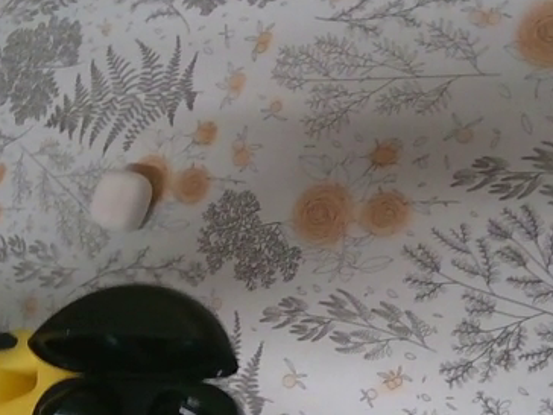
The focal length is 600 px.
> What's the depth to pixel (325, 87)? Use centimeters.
Approx. 40.1 cm.
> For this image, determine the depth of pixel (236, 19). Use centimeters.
Approx. 45.7 cm.
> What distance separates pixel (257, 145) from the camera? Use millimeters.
Approx. 414 mm.
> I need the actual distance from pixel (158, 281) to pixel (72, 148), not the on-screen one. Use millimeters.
Approx. 156 mm.
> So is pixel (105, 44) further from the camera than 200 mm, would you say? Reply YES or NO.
YES.
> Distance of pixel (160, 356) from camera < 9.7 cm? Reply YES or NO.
NO.
